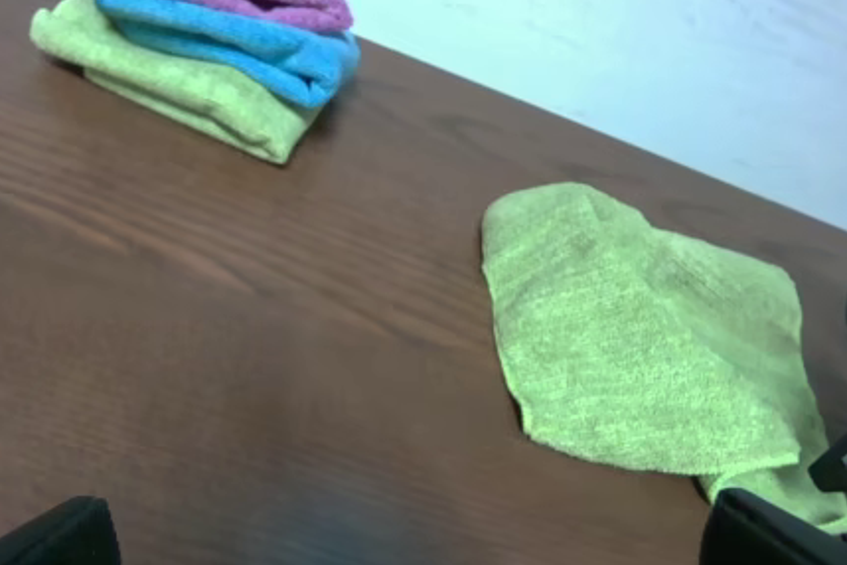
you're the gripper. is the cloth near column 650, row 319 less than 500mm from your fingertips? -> Yep.
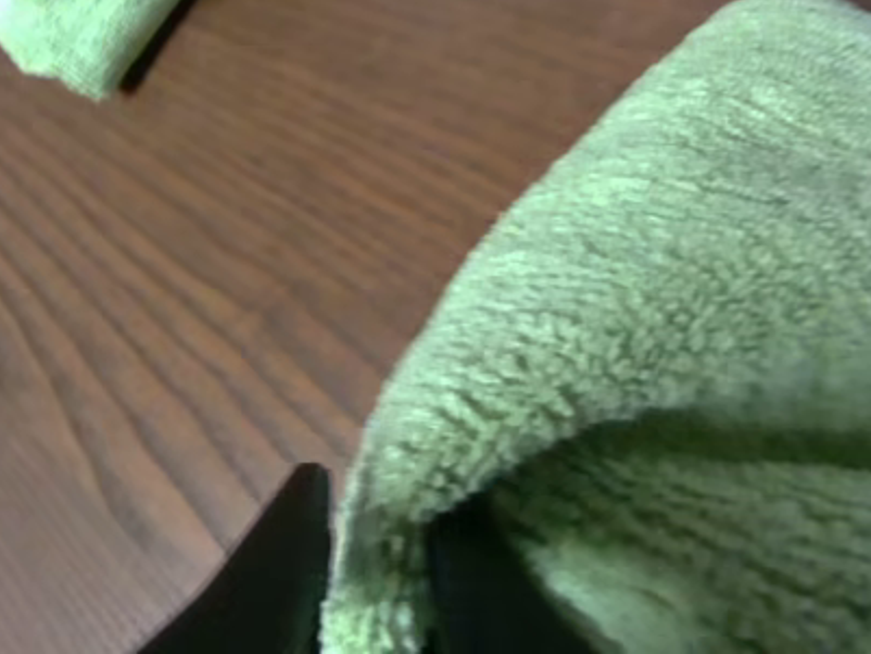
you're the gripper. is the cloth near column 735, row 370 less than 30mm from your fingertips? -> Nope.
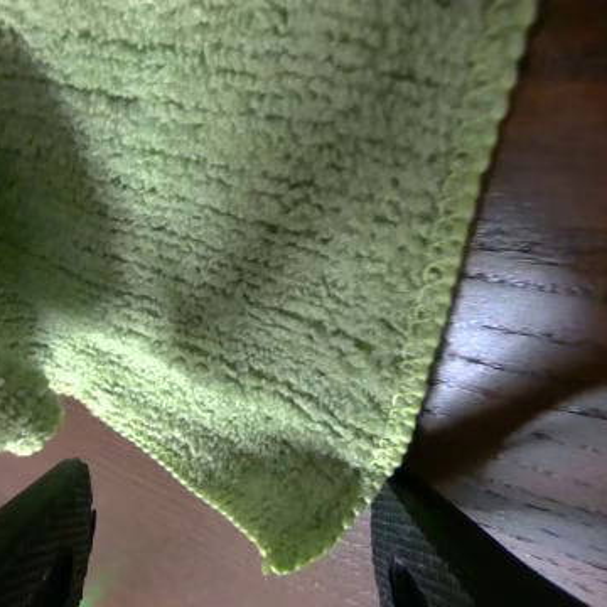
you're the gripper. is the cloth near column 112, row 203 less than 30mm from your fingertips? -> Nope.
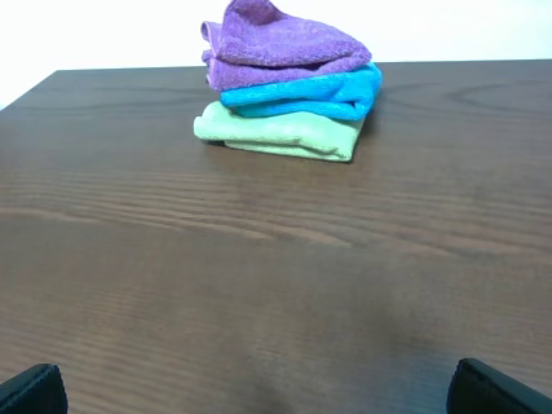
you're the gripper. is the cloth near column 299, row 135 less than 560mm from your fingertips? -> Yep.
